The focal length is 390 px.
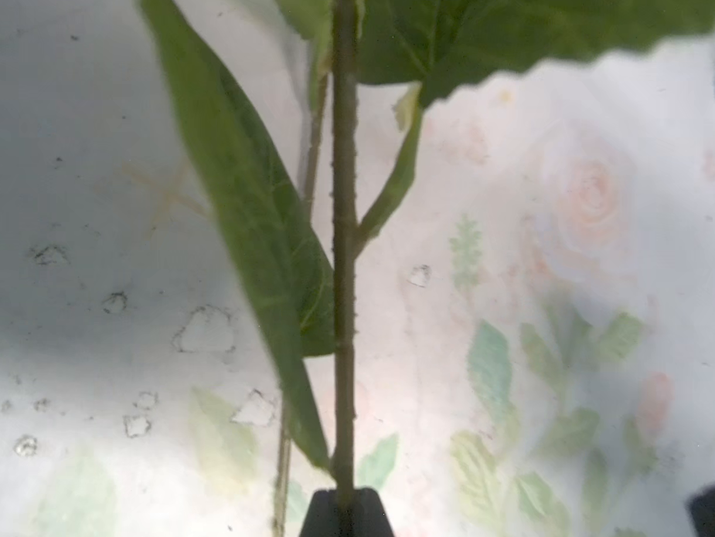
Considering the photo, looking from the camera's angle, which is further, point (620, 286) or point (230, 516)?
point (620, 286)

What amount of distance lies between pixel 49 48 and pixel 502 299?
210mm

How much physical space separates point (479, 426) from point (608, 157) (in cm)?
17.6

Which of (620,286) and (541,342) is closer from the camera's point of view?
(541,342)

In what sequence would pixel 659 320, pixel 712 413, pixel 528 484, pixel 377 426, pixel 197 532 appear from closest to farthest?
pixel 197 532 < pixel 377 426 < pixel 528 484 < pixel 659 320 < pixel 712 413

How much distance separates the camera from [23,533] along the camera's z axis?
0.12 metres

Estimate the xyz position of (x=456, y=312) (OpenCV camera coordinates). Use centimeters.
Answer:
(4.8, 2.1, 19.7)

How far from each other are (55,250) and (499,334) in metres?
0.20

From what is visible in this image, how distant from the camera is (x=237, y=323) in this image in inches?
5.74

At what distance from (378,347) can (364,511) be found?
9.4cm

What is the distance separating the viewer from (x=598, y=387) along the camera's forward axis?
25.1 cm

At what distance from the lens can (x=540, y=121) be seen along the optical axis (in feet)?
0.73

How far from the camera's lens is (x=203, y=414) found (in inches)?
5.56

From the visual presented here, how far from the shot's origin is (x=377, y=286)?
6.89 inches

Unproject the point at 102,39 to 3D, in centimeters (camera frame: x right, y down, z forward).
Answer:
(-8.1, -6.8, 12.3)

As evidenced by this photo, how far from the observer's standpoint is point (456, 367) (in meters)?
0.20

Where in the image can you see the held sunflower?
(343, 258)

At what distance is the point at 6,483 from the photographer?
0.378ft
